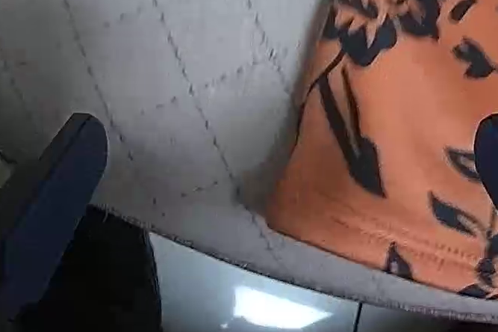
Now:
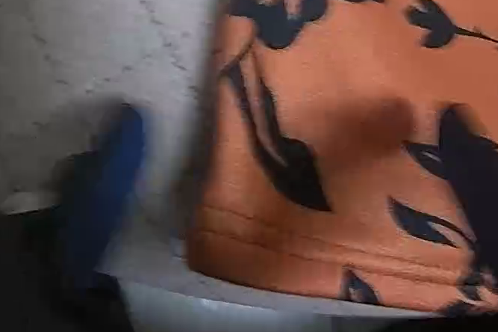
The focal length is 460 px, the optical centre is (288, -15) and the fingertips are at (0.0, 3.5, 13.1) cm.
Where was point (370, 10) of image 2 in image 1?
[427, 45]
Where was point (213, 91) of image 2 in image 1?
[304, 94]
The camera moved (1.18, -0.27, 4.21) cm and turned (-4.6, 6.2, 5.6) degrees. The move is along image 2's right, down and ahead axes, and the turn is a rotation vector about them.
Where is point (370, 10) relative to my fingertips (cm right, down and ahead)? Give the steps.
In image 1: (427, 45)
Lens distortion: too large to triangulate
Depth ~ 14.7 cm
Right of the camera = (x - centre x) * depth / focal length = (370 - 288) * 14.7 / 460 = 2.6 cm
Down from the camera = (y - centre y) * depth / focal length = (10 - (-15)) * 14.7 / 460 = 0.8 cm
From the fingertips = (right, down, depth) - fingertips = (2.6, 0.8, 14.7) - (0.0, 3.5, 13.1) = (2.6, -2.7, 1.6) cm
Between the fingers? no
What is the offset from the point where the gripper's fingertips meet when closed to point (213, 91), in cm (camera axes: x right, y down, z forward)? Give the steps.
In image 1: (304, 94)
Lens distortion: small
Without the rotation = (304, 94) rotated by (4.6, -6.2, -5.6) degrees = (263, 56)
Disparity in x = 263 - 213 = 50 px
Pixels from centre = 263 - 288 = -25 px
Depth = (focal length * move right - pixels from centre * move ahead) / disparity = (460 * 1.18 - (-25) * 4.21) / 50 = (542.8 - (-105.25)) / 50 = 648.05 / 50 = 13.0 cm
Right of the camera = (x - centre x) * depth / focal length = (213 - 288) * 13.0 / 460 = -2.1 cm
Down from the camera = (y - centre y) * depth / focal length = (91 - (-15)) * 13.0 / 460 = 3.0 cm
From the fingertips = (right, down, depth) - fingertips = (-2.1, 3.0, 13.0) - (0.0, 3.5, 13.1) = (-2.1, -0.5, -0.1) cm
Between the fingers? maybe
